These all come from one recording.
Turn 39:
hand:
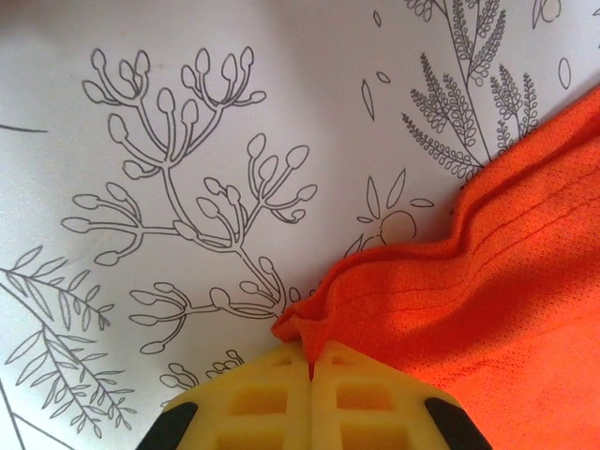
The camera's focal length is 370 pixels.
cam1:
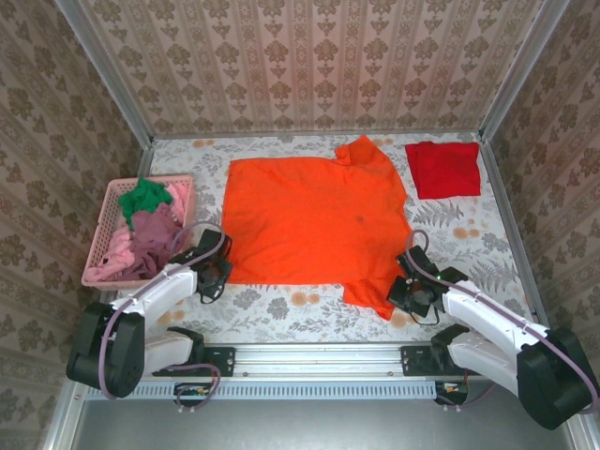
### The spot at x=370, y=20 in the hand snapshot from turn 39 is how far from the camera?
Close to 3.2 inches.

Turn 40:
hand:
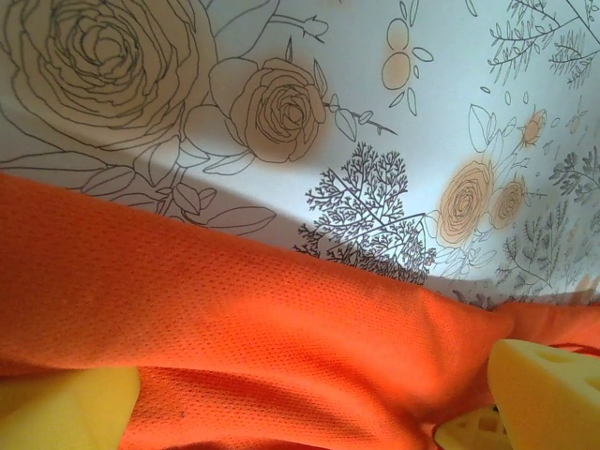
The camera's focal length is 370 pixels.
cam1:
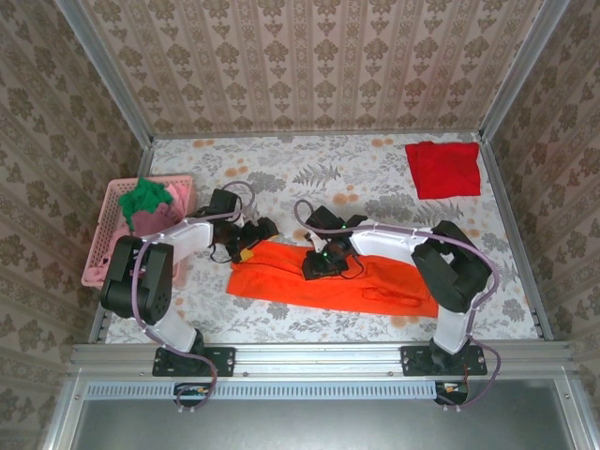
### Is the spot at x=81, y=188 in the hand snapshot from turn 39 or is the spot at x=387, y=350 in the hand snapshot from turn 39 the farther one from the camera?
The spot at x=387, y=350 in the hand snapshot from turn 39 is farther.

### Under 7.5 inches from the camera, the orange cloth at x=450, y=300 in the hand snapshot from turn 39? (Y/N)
Y

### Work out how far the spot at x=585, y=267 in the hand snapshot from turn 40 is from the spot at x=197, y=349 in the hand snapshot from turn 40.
Best guess: 14.0 inches.

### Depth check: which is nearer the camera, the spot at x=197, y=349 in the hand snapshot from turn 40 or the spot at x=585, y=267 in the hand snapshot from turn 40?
The spot at x=197, y=349 in the hand snapshot from turn 40 is nearer the lens.

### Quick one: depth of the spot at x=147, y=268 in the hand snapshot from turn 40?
Looks like 3.3 inches.

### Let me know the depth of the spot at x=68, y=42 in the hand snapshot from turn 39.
It's roughly 2.7 inches from the lens.

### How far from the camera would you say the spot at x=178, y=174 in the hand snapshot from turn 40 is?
Approximately 3.4 inches.

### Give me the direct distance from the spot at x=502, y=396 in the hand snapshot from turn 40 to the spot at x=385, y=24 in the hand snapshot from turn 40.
It's about 4.1 inches.

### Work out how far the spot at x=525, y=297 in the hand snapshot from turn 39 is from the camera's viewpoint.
Roughly 4.0 inches from the viewpoint.

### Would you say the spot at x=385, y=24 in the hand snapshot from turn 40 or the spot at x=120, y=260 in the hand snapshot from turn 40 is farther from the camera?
The spot at x=385, y=24 in the hand snapshot from turn 40 is further.

